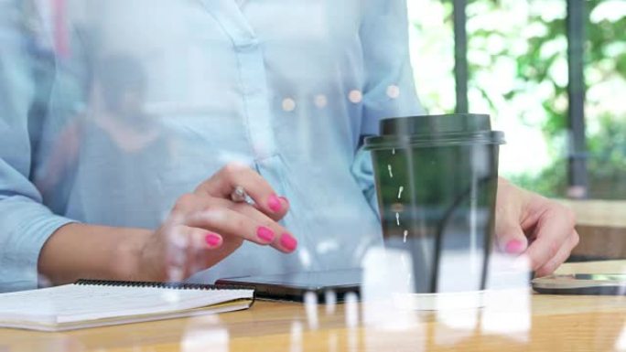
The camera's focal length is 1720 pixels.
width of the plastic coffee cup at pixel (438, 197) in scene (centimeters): 8.0
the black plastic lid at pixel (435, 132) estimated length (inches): 3.5
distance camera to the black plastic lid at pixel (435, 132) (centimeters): 113.0
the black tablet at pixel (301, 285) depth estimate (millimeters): 1220
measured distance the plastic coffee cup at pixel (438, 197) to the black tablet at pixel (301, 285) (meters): 0.139
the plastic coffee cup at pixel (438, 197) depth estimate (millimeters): 1137
